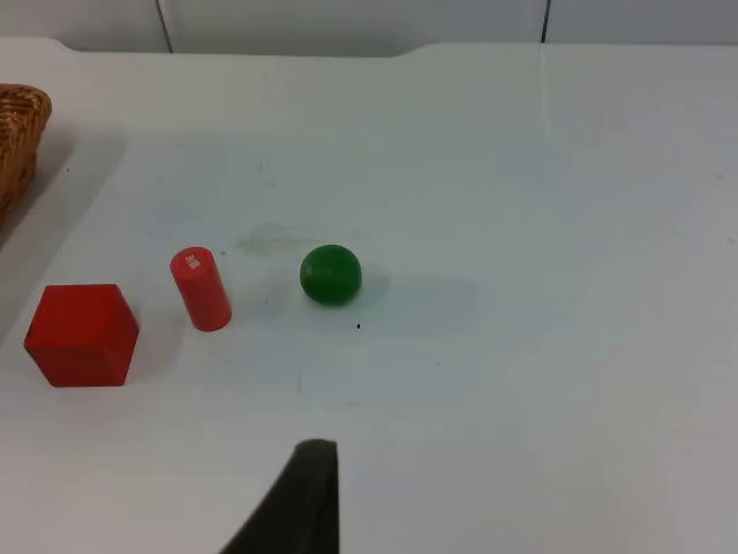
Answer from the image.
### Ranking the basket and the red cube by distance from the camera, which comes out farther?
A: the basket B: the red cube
A

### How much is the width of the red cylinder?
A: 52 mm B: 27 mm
B

